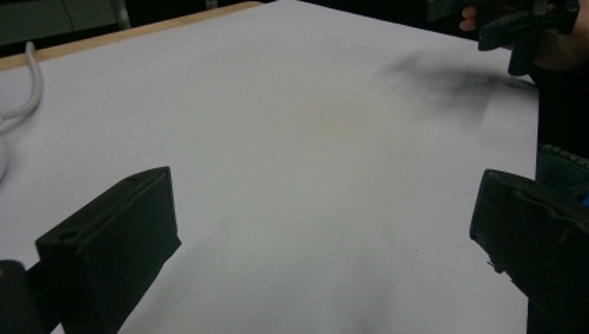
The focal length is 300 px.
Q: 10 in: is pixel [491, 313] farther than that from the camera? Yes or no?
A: no
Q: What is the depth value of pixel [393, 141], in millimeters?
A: Around 277 mm.
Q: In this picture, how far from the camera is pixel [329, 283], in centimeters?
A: The depth is 16.8 cm.
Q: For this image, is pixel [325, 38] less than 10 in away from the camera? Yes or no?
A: no
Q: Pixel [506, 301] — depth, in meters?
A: Maybe 0.167 m.
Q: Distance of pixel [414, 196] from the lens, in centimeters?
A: 22.3 cm or so.
